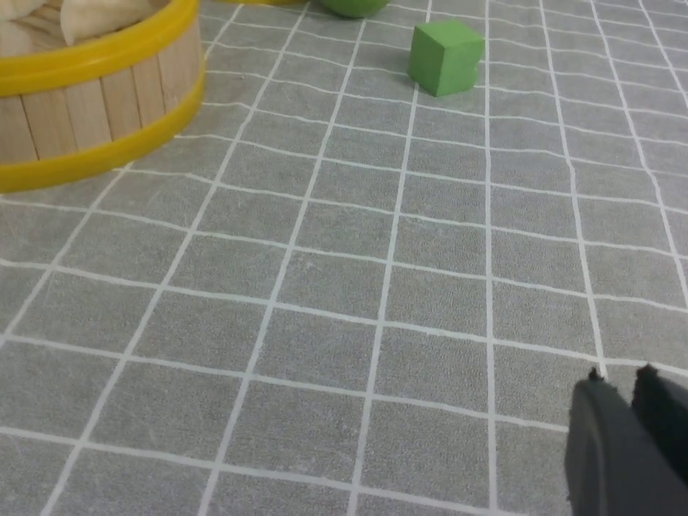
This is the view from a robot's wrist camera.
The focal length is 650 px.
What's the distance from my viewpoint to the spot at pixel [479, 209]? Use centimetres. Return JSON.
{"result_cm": 35.2}

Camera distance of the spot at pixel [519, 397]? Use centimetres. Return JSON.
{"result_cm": 26.0}

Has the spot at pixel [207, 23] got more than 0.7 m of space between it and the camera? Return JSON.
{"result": false}

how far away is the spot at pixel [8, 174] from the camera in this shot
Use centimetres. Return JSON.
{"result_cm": 32.5}

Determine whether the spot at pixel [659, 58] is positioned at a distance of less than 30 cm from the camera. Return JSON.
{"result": false}

